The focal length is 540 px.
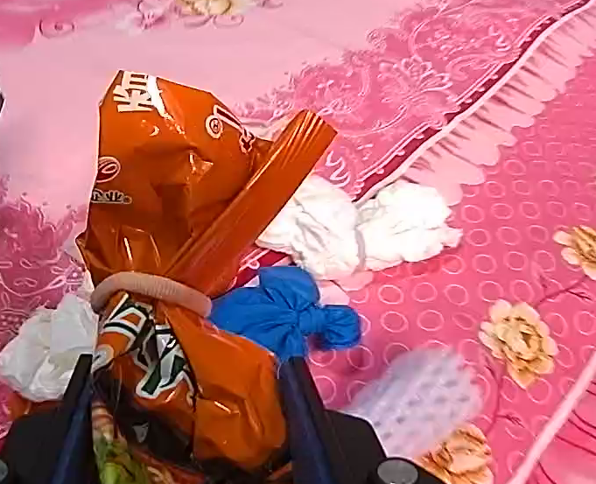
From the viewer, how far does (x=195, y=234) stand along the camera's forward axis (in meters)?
0.12

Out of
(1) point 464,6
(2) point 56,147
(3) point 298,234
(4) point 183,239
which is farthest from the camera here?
(1) point 464,6

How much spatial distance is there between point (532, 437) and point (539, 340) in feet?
0.19

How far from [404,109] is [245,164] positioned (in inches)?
12.02

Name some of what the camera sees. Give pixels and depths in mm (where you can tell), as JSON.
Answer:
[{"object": "orange instant-noodle packet", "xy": [191, 261], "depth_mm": 124}, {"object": "knotted blue plastic bag", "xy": [287, 322], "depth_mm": 257}, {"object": "pale rubber band", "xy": [156, 289]}]

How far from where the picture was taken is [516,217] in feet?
1.11

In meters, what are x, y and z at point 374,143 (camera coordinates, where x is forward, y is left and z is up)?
(0.384, -0.056, 0.071)

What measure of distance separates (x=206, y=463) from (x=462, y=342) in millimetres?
204

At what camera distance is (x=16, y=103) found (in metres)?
0.42

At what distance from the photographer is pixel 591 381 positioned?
0.26m

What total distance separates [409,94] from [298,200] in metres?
0.17

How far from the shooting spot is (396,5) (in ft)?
1.68

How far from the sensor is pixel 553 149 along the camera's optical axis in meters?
0.38

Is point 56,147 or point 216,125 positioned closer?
point 216,125

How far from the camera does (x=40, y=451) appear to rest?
0.260 ft

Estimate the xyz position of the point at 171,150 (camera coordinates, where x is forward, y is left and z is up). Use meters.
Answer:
(0.121, 0.029, 0.021)

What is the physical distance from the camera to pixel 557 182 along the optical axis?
1.169 feet

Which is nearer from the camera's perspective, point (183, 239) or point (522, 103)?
point (183, 239)
